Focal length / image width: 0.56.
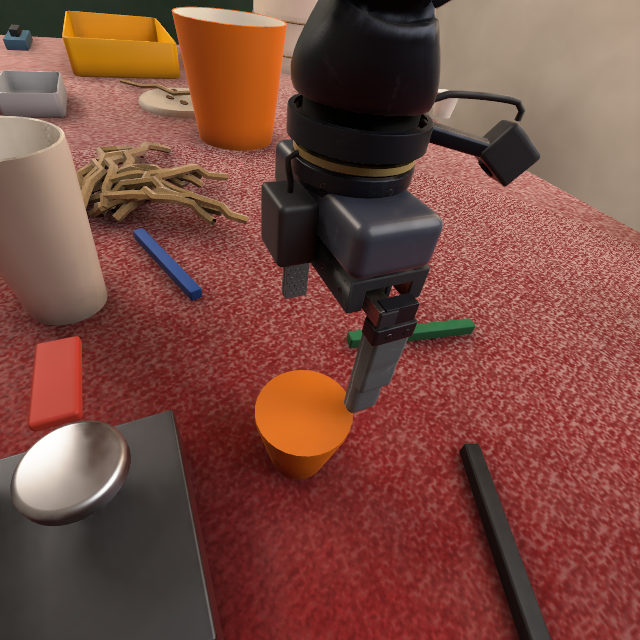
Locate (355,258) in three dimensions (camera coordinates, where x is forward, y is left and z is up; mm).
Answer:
(164, -16, 27)

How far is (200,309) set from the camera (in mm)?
404

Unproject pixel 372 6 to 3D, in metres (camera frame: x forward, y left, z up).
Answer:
(0.127, -0.018, 0.108)

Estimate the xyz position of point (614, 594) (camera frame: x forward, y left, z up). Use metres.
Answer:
(0.252, -0.202, -0.189)

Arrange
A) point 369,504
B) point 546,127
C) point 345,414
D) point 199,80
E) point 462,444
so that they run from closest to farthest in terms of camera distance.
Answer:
point 345,414 → point 369,504 → point 462,444 → point 199,80 → point 546,127

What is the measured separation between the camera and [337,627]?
0.733ft

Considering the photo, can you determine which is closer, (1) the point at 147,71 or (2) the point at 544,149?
(1) the point at 147,71

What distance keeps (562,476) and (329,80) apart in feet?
1.135

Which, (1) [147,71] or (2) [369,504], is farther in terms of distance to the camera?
(1) [147,71]

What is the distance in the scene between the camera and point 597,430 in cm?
34.8

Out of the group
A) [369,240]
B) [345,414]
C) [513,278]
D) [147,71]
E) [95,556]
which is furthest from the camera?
[147,71]

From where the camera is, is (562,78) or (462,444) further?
(562,78)

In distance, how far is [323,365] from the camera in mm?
367

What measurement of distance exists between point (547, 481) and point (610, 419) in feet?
0.376

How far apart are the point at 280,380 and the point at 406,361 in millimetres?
165

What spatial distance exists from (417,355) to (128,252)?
0.372 metres

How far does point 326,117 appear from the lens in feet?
0.515

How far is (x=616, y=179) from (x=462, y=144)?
5.587 feet

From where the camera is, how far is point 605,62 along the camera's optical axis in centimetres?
137.6

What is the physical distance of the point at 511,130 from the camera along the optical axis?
0.183 m

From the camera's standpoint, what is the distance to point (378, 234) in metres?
0.157

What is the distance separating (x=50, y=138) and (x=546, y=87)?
194.6 cm

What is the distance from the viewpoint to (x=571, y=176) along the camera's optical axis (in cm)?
157.0
